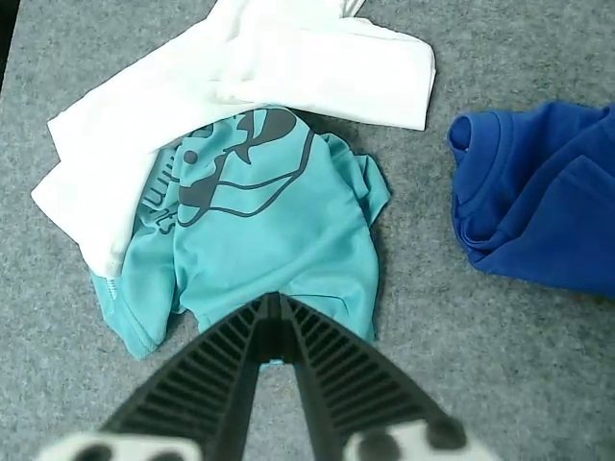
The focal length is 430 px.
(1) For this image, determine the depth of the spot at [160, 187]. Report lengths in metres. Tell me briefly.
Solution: Roughly 0.309 m.
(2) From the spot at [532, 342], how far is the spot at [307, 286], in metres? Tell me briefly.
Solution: Approximately 0.144 m.
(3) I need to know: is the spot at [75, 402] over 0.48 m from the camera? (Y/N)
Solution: N
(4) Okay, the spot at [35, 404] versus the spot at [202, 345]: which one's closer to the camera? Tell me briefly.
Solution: Looks like the spot at [202, 345].
